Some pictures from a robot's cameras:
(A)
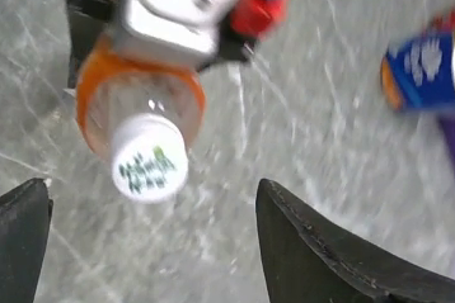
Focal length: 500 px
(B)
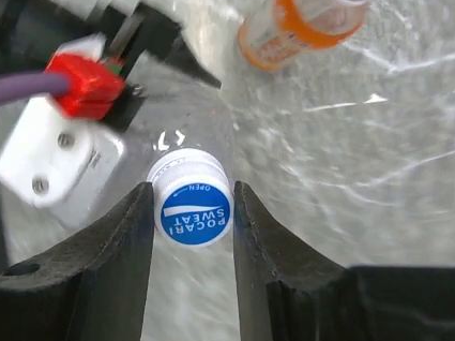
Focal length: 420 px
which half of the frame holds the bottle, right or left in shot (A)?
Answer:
left
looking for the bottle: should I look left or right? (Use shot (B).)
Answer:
right
